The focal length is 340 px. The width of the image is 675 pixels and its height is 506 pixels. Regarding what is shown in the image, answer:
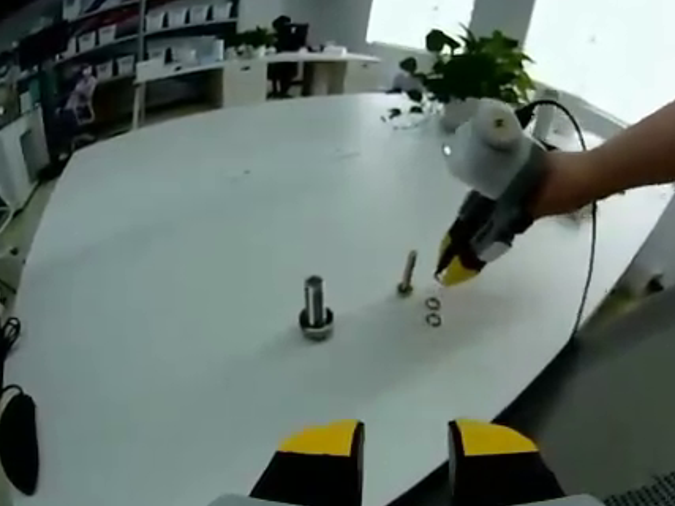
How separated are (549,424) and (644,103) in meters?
2.559

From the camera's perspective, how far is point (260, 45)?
115.84 inches

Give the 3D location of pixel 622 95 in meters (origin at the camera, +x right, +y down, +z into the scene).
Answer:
(1.952, -1.209, 1.557)

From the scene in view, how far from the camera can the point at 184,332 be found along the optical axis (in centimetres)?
33.7

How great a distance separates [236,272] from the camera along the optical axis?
0.415 metres

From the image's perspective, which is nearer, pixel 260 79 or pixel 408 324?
pixel 408 324

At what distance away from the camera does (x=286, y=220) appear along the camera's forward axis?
1.685ft

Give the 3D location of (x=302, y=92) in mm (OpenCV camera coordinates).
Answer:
(-531, -2108, 4077)

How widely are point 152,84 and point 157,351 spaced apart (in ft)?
17.936

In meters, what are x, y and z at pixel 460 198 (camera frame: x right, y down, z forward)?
(0.232, -0.107, 0.604)

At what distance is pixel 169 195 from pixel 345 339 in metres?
0.457

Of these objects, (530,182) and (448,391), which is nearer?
(530,182)

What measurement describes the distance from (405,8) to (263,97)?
2.137 metres

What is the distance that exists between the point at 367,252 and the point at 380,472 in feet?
0.950

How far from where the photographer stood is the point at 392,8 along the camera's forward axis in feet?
11.219

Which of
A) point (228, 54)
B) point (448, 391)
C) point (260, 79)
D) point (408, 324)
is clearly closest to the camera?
point (448, 391)

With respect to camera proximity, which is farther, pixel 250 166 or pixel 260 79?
pixel 260 79

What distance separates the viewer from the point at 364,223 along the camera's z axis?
1.682 ft

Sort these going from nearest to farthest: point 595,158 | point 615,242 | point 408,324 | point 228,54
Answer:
point 595,158
point 408,324
point 615,242
point 228,54

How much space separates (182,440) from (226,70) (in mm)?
3076

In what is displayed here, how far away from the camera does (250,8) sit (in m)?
4.219

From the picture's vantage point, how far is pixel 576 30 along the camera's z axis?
162.4 centimetres

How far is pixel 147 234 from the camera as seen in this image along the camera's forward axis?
18.87 inches
